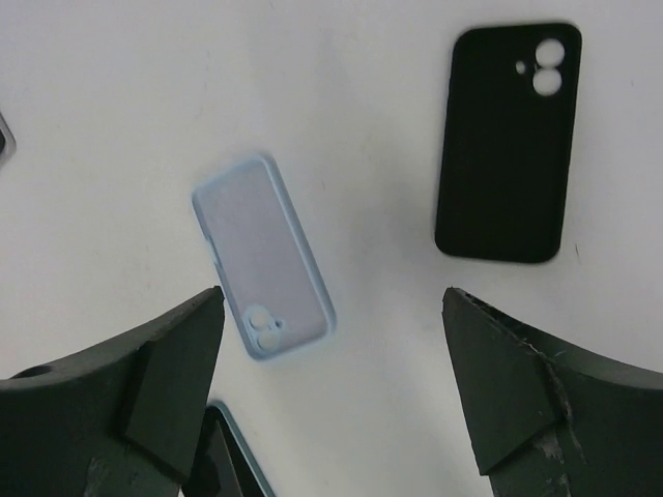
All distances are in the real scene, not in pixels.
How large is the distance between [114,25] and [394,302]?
14.04 inches

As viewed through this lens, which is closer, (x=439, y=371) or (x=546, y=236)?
(x=546, y=236)

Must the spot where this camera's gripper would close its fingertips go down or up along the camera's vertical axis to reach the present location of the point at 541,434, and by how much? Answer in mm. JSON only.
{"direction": "down", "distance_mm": 19}

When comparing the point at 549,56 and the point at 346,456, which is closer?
the point at 549,56

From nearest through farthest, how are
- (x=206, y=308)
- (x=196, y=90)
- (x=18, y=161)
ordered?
1. (x=206, y=308)
2. (x=196, y=90)
3. (x=18, y=161)

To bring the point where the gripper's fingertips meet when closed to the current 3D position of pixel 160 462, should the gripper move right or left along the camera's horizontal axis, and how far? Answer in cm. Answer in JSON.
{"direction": "left", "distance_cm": 4.2}

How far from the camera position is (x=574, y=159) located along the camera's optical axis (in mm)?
254

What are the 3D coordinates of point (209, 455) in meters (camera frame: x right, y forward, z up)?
(-0.104, 0.329, -0.167)

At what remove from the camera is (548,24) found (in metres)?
0.26

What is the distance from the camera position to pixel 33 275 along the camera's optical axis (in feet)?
1.31

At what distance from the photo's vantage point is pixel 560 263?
0.26 meters

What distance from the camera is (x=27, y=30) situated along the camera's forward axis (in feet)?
1.32

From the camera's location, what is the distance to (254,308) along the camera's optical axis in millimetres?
323

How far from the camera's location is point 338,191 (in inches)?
11.91

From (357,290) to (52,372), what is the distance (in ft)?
0.75

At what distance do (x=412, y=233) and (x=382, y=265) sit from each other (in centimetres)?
3.1

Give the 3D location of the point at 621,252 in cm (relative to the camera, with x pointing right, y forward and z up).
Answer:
(17.5, 24.6, -0.1)

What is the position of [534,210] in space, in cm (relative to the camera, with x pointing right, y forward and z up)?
(12.5, 25.6, 2.6)

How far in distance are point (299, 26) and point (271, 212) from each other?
0.482 feet

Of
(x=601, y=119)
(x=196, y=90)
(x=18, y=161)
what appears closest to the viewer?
(x=601, y=119)

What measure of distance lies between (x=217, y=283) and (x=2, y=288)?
0.26 meters

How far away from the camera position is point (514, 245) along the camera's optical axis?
259 millimetres

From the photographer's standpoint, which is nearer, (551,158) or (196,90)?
(551,158)

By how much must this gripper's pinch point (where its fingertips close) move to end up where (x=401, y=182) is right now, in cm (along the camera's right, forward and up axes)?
(4.7, 13.9, 6.5)

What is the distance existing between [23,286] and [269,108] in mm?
312

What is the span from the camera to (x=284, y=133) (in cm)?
31.6

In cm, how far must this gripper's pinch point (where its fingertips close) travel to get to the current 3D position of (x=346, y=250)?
15.2
